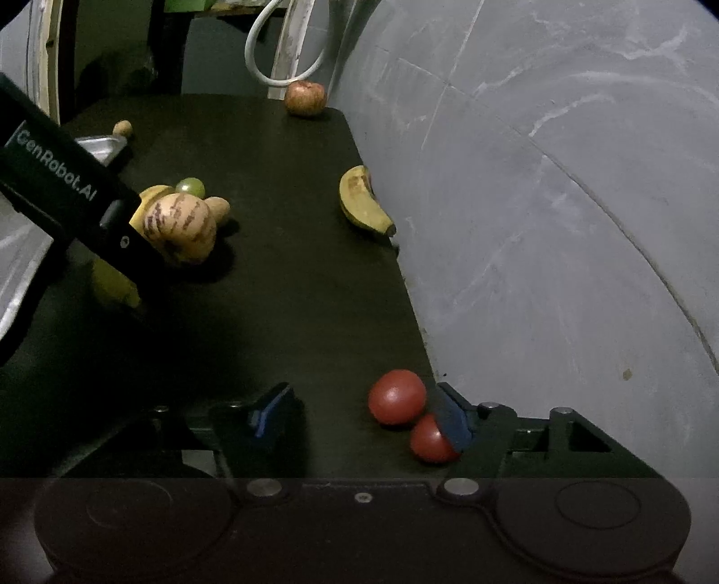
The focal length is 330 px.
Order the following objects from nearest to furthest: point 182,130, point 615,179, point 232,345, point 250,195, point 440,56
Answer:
1. point 615,179
2. point 232,345
3. point 440,56
4. point 250,195
5. point 182,130

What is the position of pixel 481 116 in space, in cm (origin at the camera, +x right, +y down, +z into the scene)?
(7.4, -12.1, 17.5)

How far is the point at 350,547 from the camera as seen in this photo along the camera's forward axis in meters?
0.041

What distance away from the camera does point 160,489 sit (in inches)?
1.86

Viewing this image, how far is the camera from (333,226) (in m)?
0.284

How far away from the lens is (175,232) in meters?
0.172

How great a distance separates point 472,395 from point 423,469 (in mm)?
51

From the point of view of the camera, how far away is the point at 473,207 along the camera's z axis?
0.617ft

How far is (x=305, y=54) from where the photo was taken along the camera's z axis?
0.621 m

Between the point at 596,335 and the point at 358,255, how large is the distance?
193 millimetres

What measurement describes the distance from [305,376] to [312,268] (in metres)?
0.089

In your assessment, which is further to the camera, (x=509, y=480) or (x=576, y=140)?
(x=576, y=140)

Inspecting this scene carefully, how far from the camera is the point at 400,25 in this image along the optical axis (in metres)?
0.296

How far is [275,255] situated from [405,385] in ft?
0.452

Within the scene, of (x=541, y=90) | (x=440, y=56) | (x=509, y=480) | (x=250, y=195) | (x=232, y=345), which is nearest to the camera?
(x=509, y=480)

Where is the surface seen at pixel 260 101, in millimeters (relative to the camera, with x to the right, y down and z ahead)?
(-175, -355, 473)

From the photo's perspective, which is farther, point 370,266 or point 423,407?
point 370,266

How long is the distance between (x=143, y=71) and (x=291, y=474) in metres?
1.851

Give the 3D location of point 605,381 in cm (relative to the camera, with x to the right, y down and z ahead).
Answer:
(9.1, 2.7, 10.1)

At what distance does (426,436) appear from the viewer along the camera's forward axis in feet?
0.509

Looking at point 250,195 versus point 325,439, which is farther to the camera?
point 250,195

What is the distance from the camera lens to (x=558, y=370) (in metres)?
0.125

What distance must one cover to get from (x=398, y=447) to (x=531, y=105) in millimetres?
197
